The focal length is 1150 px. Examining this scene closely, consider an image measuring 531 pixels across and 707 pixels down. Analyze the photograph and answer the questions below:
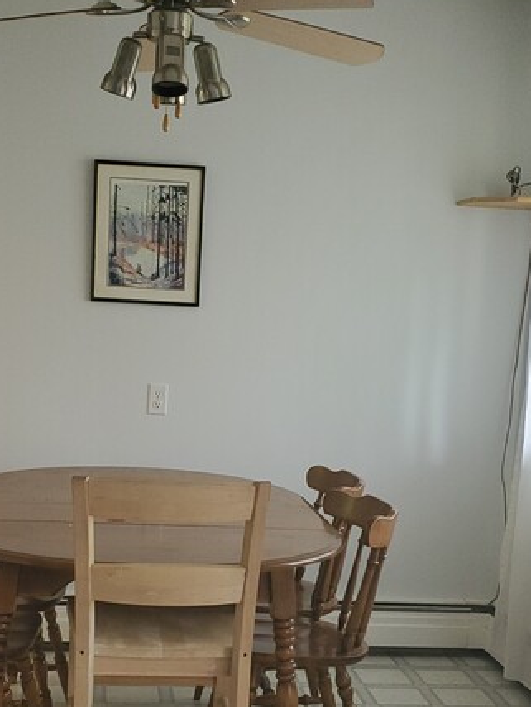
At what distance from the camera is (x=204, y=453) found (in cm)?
433

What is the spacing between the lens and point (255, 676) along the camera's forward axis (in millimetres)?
3099

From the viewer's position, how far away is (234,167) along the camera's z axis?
14.2 feet

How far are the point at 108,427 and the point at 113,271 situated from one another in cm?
57

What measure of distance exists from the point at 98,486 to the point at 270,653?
0.76 m

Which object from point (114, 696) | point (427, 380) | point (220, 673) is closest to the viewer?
point (220, 673)

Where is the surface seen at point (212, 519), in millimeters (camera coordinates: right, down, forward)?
(-112, 352, 2408)

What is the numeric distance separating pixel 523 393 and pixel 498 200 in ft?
2.43

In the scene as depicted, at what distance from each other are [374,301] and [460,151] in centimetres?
64

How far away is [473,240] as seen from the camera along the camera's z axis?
14.6 feet

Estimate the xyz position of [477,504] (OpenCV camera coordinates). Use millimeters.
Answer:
(827, 594, 4496)

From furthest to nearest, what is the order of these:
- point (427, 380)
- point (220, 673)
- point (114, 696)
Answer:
point (427, 380), point (114, 696), point (220, 673)

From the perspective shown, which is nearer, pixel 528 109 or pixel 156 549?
pixel 156 549

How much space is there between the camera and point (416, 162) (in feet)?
14.5

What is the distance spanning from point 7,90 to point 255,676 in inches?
90.6

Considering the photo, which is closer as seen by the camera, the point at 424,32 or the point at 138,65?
the point at 138,65

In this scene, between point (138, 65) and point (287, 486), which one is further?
point (287, 486)

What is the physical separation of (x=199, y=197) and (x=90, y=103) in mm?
511

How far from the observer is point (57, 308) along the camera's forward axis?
4.22 metres

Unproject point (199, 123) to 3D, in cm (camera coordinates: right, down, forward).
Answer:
(-24, -83, 428)

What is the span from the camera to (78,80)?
4208 mm

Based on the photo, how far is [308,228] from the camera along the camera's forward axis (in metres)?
4.36

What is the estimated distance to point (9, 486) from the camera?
3.39 meters
